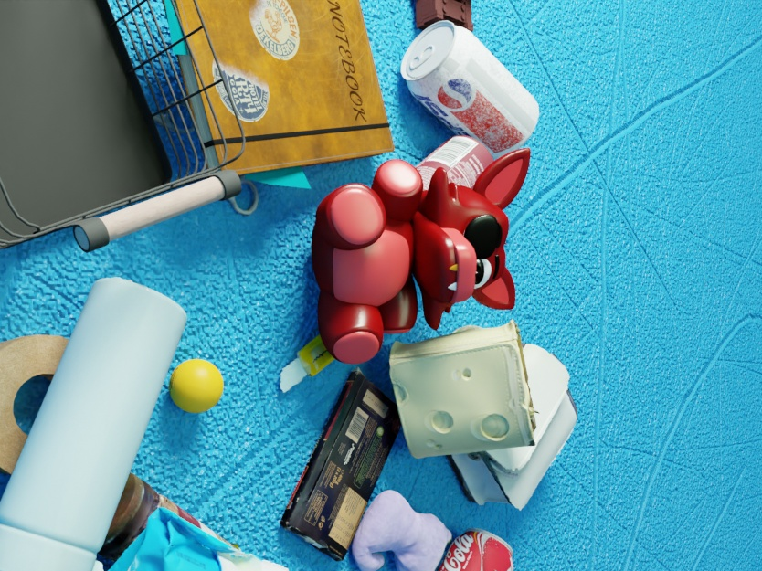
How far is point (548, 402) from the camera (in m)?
0.80
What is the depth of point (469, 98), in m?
0.79
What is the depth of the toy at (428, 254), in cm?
70.4
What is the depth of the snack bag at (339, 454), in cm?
73.2
